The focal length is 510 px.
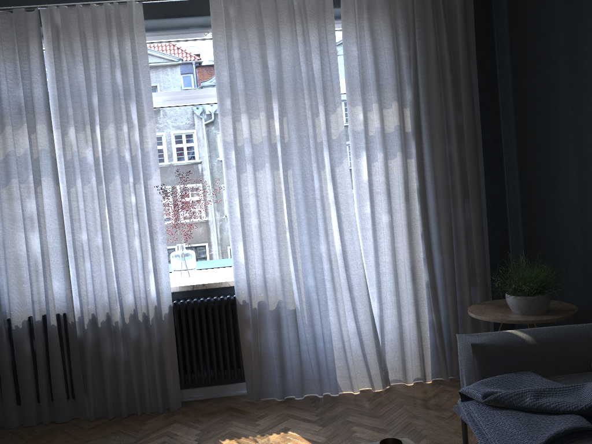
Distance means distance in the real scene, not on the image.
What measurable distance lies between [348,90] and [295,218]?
96 cm

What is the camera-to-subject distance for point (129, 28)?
11.1 ft

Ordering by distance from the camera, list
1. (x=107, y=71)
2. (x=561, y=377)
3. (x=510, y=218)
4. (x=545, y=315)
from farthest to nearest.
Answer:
(x=510, y=218) > (x=107, y=71) > (x=545, y=315) > (x=561, y=377)

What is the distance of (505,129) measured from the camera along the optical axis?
376 centimetres

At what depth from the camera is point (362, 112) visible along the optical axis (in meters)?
3.55

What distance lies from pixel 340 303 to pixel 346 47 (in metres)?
1.77

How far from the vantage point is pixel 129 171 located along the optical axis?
345 cm

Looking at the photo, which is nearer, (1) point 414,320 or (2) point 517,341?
(2) point 517,341

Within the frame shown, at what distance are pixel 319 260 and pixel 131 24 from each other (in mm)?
2000

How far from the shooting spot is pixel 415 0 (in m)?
3.55

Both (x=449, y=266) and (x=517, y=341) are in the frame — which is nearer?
(x=517, y=341)

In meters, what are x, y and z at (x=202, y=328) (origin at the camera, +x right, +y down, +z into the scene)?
(-0.67, 0.71, 3.68)

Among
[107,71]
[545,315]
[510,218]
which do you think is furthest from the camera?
[510,218]

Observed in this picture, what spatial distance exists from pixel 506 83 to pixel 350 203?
1.44m

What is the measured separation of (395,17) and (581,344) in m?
2.37

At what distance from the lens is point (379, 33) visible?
11.5ft

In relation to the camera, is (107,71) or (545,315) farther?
(107,71)

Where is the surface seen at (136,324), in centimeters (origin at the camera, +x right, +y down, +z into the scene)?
(-109, 64, 351)

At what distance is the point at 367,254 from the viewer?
3.59 meters

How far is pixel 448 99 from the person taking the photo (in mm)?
3568

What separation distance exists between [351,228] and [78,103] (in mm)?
1998

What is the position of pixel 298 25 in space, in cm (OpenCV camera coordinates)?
(2, -140, 350)

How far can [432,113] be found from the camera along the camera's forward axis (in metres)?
3.58
